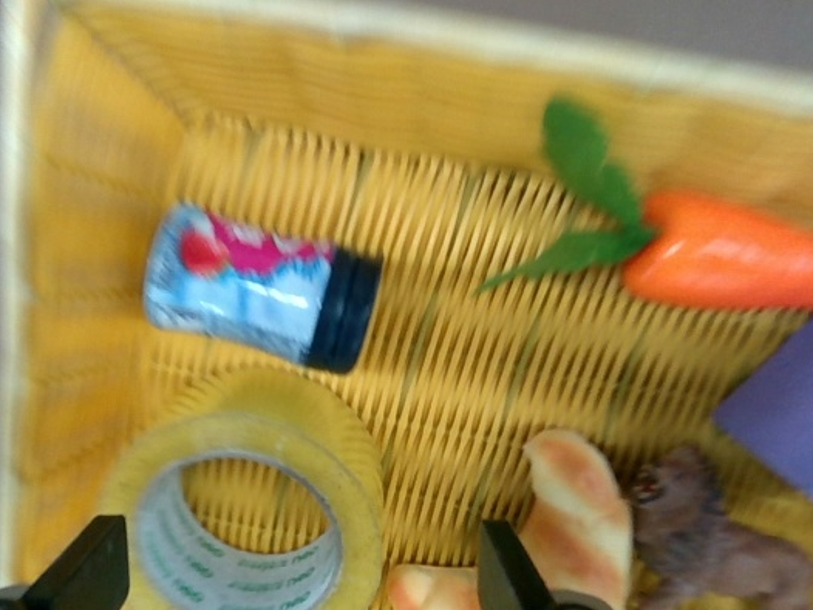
Measured left/right from the fingertips, the toy carrot sits 14.5 cm to the right.
The TCP must translate sideways to align with the brown toy animal, by 15.9 cm to the right.
In gripper coordinates, the offset from the fingertips to the small black can is 2.0 cm to the left, 6.5 cm up and 5.0 cm forward.
From the end effector fingertips to the croissant it is 12.8 cm.
Right now, the tape is 5.6 cm from the gripper tips.
